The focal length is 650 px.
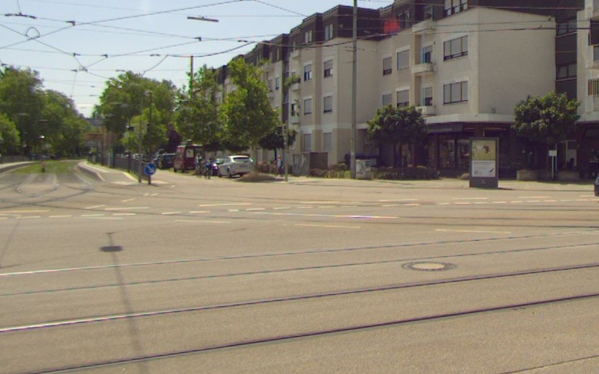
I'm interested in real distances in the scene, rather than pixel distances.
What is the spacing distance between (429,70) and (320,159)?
31.0 ft

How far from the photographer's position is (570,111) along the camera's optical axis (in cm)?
3281

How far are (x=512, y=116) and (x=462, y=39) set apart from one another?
689 centimetres

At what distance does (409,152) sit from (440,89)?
5.16 m

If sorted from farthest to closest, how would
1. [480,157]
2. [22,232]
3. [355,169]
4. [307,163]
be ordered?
[307,163] → [355,169] → [480,157] → [22,232]

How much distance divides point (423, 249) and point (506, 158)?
3120 cm

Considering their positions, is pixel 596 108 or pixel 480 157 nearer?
pixel 480 157

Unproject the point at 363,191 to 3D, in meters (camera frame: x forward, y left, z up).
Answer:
(23.07, -2.29, -0.15)

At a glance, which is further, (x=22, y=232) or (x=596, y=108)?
(x=596, y=108)

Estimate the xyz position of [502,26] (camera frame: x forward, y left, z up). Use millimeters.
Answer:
(38348, -12510, 9556)

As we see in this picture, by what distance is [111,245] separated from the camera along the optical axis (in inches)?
396

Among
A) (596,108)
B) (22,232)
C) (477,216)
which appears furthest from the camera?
(596,108)

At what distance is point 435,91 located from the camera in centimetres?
4234

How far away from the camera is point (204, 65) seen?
5822cm

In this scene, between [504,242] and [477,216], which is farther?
[477,216]

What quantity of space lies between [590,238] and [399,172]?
87.8ft

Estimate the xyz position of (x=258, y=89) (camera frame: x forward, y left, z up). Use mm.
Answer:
(42133, 2450, 5978)

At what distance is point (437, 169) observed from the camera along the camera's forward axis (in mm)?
39484

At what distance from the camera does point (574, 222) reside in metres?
12.6

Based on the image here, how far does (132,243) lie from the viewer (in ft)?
34.0

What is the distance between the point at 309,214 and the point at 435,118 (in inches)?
1080

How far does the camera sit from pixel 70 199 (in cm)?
1938

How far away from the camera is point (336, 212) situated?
609 inches
